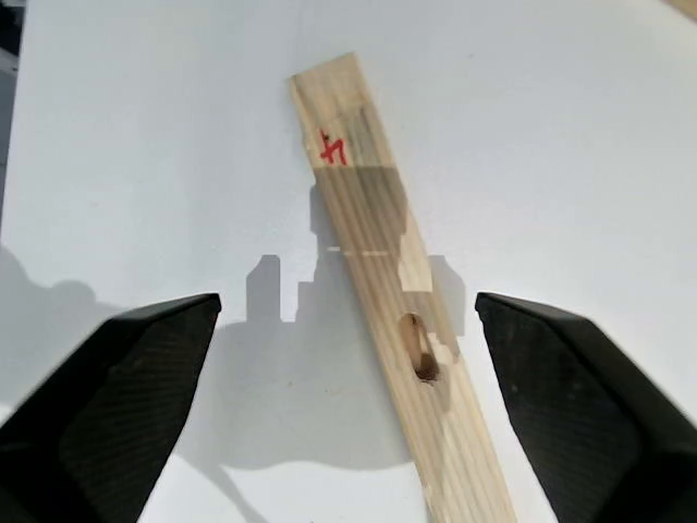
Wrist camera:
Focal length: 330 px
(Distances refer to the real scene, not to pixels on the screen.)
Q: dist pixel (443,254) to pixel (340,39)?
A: 11.3 cm
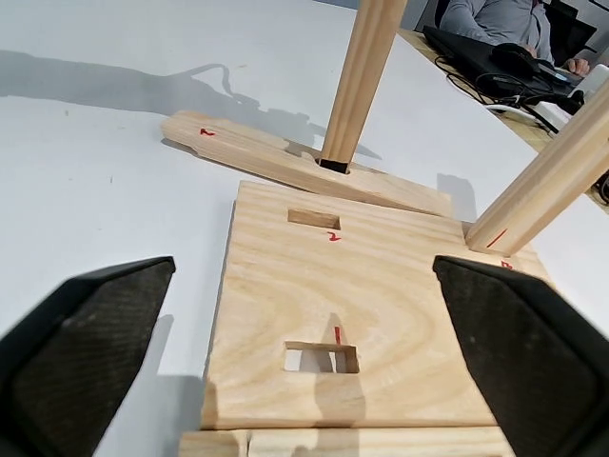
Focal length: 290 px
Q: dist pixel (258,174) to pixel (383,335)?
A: 15.1 cm
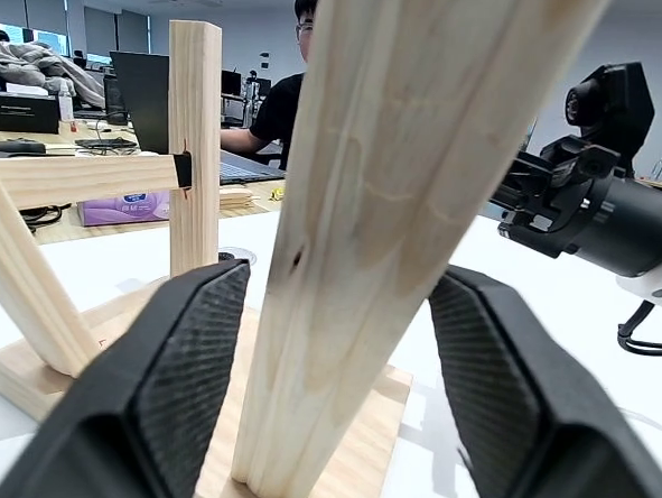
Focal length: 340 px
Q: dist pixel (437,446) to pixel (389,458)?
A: 5.1 cm
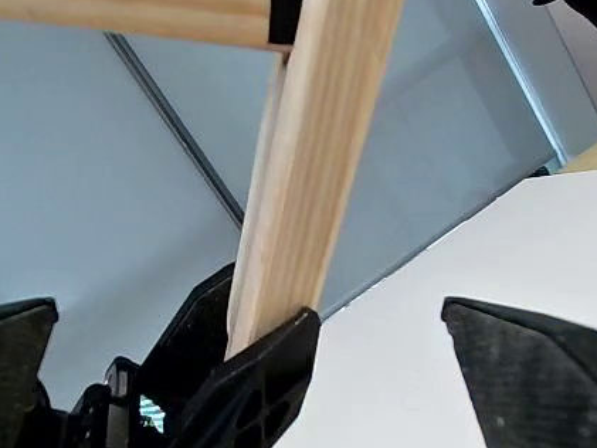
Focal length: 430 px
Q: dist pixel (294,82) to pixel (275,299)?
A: 5.3 cm
